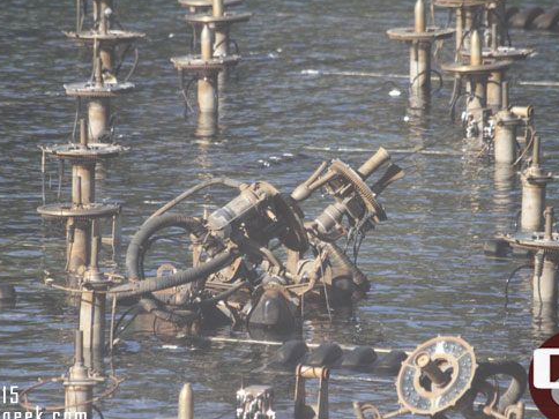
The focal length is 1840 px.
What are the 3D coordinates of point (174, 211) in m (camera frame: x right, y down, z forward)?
(-2.91, 0.06, 51.36)

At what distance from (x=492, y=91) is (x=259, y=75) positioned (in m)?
13.1

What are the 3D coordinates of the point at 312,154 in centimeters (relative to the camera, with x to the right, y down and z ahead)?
(108, -182, 6040)

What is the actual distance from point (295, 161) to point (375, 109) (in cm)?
992

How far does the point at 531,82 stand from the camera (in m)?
73.7

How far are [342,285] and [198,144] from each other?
2107 centimetres

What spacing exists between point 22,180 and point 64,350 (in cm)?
1918

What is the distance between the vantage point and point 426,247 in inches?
1861

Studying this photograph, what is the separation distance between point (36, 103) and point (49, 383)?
3532 centimetres

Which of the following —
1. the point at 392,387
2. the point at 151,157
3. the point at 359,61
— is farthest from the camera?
the point at 359,61

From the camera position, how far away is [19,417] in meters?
33.3

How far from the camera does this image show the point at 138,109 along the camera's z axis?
69.5 m

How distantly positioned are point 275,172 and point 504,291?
15927 millimetres

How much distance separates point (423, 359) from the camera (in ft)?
97.9

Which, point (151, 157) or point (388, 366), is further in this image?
point (151, 157)

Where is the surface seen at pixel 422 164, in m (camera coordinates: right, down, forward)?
(4.54, -1.44, 58.64)

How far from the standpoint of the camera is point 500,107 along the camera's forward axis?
214ft

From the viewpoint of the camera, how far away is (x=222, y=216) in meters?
39.4

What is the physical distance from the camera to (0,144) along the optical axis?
62.1 metres

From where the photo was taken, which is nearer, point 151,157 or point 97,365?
point 97,365

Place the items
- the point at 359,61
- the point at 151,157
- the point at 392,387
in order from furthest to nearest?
the point at 359,61 → the point at 151,157 → the point at 392,387

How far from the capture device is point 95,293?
35608 millimetres

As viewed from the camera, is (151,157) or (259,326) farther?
(151,157)
